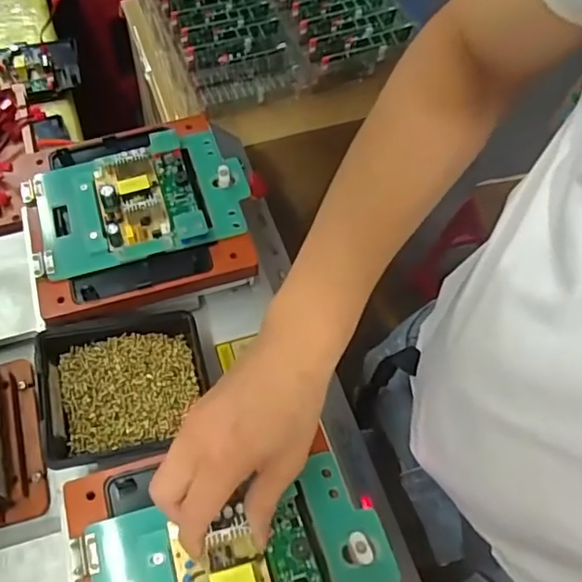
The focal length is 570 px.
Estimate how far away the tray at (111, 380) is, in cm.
48.5
